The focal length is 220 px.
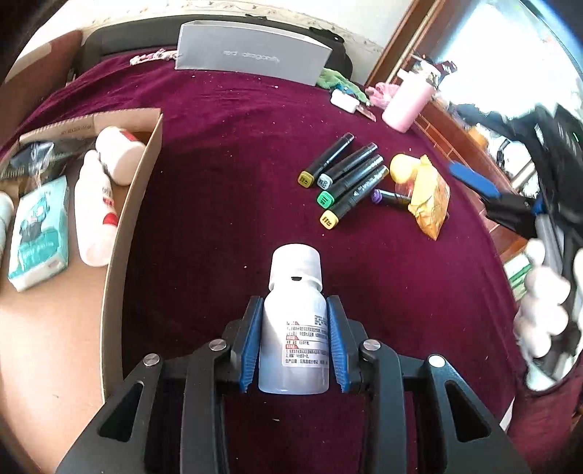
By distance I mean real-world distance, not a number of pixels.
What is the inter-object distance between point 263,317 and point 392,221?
0.569 ft

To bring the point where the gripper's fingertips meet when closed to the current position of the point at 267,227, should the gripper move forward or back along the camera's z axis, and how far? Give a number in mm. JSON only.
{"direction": "forward", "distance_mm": 28}

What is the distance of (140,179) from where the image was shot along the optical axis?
11.5cm

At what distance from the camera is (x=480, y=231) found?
313 millimetres

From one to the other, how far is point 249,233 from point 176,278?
0.058 meters

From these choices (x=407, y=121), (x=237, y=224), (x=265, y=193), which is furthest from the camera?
(x=407, y=121)

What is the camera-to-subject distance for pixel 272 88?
0.310 m

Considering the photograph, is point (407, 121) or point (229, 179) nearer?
point (229, 179)

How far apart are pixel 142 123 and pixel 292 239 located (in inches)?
6.41

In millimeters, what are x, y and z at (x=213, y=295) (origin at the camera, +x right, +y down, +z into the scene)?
(-46, 29, 121)

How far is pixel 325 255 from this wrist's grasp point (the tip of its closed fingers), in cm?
4.9

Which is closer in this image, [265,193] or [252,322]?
[252,322]

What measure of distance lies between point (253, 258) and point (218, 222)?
0.117ft

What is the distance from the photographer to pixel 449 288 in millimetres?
196

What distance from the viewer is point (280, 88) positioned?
1.048ft

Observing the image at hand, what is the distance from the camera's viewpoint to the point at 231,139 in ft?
0.655

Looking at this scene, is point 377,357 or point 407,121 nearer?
point 377,357

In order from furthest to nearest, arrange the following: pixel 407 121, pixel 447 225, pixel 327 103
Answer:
pixel 407 121, pixel 327 103, pixel 447 225

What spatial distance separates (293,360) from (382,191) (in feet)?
0.622

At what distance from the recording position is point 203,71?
11.17 inches

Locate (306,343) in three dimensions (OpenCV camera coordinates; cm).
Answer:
(0.6, 4.1, 8.9)

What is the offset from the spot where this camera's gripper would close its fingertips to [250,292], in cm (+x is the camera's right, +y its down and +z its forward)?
(-2.5, -0.7, -0.1)

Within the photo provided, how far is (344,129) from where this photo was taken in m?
0.299

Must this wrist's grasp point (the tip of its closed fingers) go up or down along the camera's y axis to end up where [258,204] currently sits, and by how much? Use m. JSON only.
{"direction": "up", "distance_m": 0.067}

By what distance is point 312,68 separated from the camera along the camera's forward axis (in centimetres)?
33.7

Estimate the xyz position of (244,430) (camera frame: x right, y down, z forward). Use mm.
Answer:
(-25, 96, 85)

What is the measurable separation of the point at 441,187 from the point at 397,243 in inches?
3.79
